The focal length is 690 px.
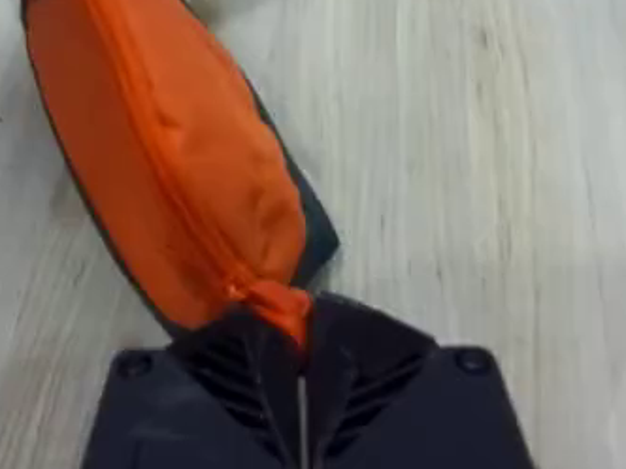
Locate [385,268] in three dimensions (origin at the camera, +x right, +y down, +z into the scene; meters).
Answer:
(0.028, 0.013, 0.271)

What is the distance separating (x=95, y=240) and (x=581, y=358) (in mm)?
199

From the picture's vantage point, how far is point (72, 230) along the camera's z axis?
29.9 cm

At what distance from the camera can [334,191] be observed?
0.291m

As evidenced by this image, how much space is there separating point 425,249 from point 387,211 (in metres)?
0.023

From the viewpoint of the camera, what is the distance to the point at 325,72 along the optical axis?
12.75 inches

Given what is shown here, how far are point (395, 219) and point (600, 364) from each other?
93 millimetres

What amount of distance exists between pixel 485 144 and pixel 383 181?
0.150ft

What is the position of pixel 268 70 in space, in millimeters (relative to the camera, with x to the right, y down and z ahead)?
(-21, -78, 329)

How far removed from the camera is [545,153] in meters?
0.287

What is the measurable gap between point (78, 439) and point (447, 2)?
255 mm

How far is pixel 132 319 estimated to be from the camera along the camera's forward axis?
27.4 centimetres

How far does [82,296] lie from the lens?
28.2 cm

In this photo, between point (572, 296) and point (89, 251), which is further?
point (89, 251)

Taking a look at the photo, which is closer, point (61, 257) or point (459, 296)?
point (459, 296)

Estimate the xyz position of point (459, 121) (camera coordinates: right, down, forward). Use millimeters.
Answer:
(63, -49, 301)

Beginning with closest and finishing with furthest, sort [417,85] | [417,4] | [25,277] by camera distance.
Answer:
[25,277]
[417,85]
[417,4]

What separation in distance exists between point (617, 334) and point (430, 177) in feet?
0.307

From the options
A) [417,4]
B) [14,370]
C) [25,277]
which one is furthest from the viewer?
[417,4]

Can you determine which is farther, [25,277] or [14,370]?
[25,277]

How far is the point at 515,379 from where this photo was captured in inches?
9.57

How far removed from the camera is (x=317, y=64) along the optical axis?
0.327 meters

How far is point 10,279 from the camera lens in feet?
0.954
